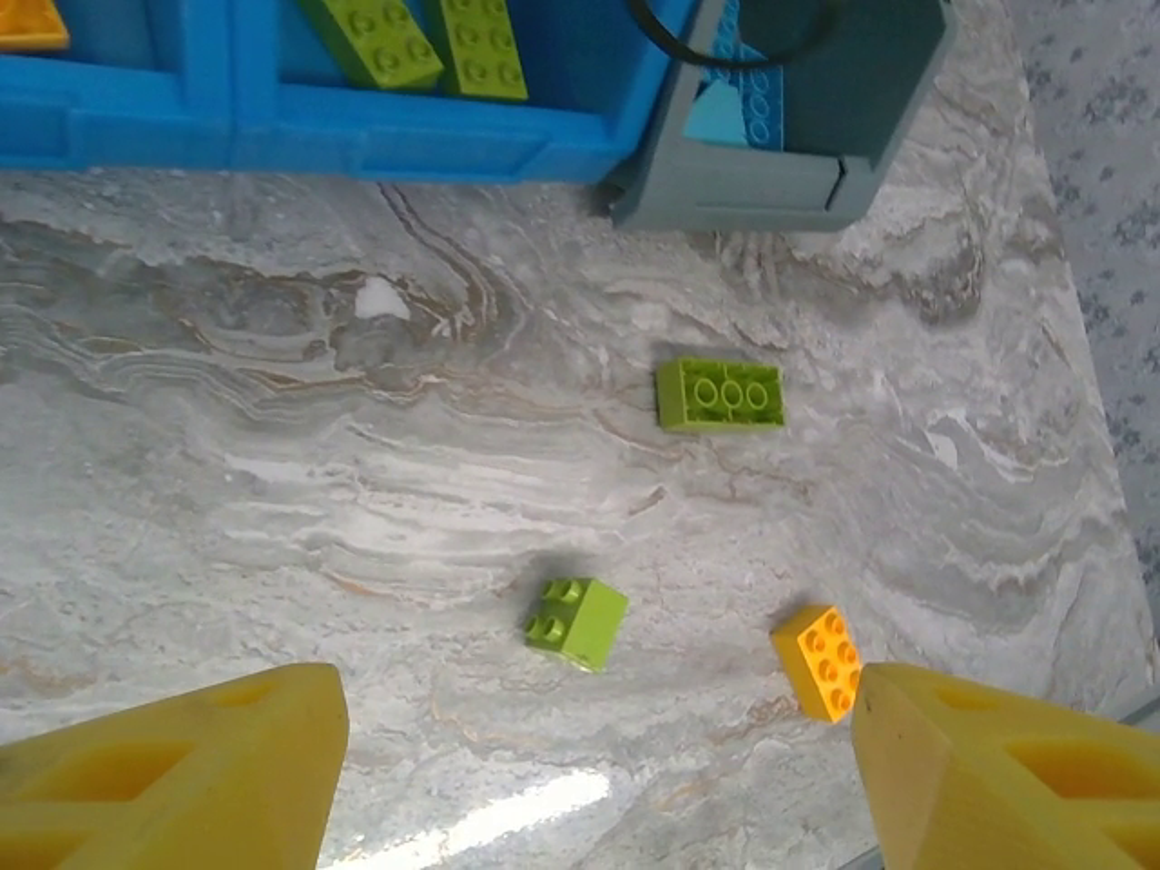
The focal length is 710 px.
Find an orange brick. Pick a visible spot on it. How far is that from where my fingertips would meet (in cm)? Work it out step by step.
Where the fingertips would meet: at (598, 703), depth ≈ 9.3 cm
Orange brick: at (816, 644), depth ≈ 34.4 cm
Forward = object depth - fingertip depth = 34.4 - 9.3 = 25.1 cm
Right of the fingertips ≈ 10.9 cm
Down from the fingertips ≈ 6.6 cm
Distance = sqrt(forward^2 + right^2 + down^2) = sqrt(25.1^2 + 10.9^2 + 6.6^2) = 28.1 cm
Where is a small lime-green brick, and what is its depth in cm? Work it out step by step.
Position in the image: (573, 624)
Edges: (539, 602), (614, 634)
Span in pixels = sqrt((614 - 539)^2 + (634 - 602)^2) = 82 px
True span ≈ 3.4 cm
Distance = focal length * true span / span in pixels = 710 * 3.4 / 82 = 29.4 cm
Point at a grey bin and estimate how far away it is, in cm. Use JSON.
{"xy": [856, 91], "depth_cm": 35.7}
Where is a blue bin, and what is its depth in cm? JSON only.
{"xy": [138, 89], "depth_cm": 20.0}
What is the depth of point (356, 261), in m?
0.283
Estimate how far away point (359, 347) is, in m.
0.278
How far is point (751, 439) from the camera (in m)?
0.374
